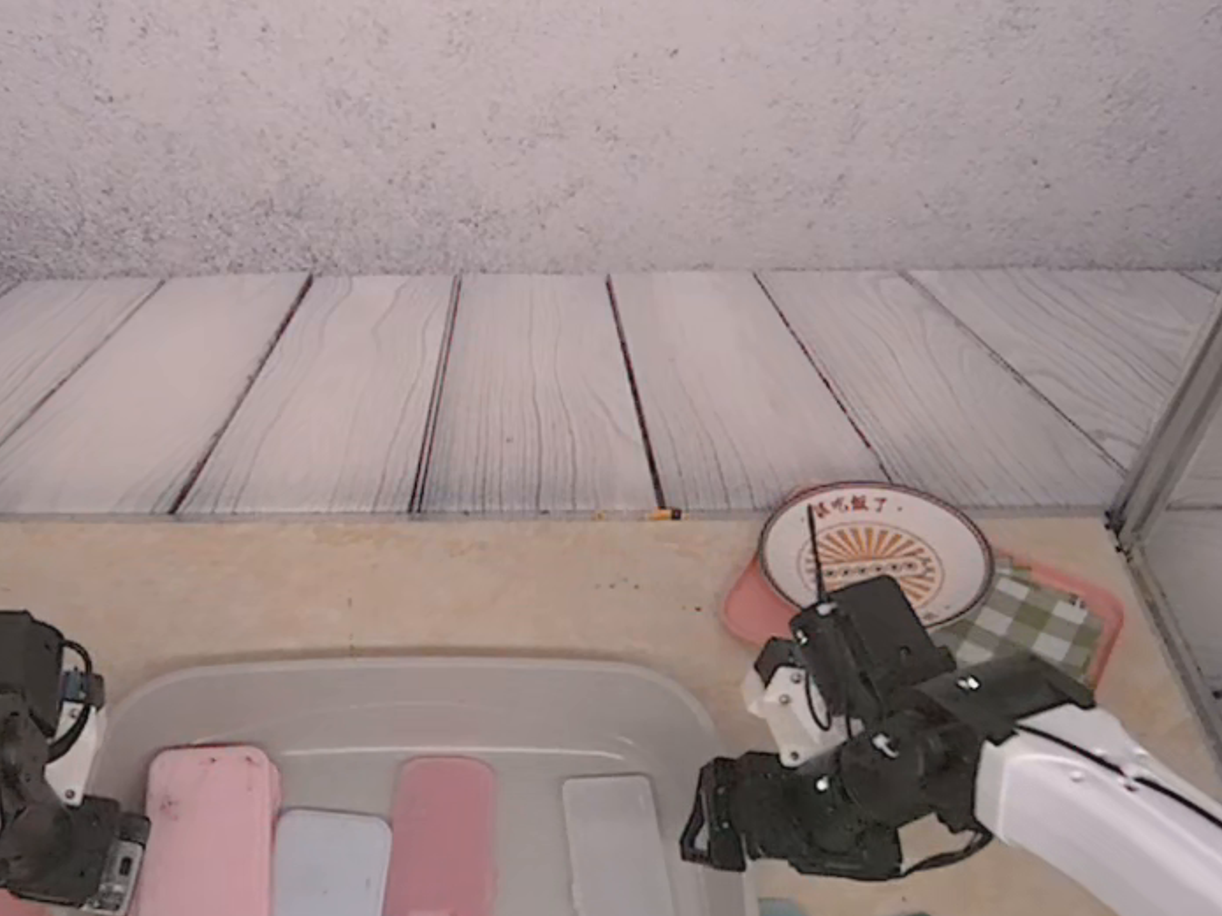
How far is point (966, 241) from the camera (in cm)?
105.7
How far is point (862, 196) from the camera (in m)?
1.026
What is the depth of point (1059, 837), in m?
0.578
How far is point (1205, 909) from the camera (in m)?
0.511
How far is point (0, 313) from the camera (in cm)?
110.5
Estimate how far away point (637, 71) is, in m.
0.954
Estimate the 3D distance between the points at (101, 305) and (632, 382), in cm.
45.6
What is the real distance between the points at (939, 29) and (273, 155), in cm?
48.4
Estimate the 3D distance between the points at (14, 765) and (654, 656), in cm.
62.7
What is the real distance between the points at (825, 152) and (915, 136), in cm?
6.5
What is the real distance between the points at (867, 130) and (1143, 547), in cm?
53.7
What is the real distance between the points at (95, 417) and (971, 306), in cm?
75.7
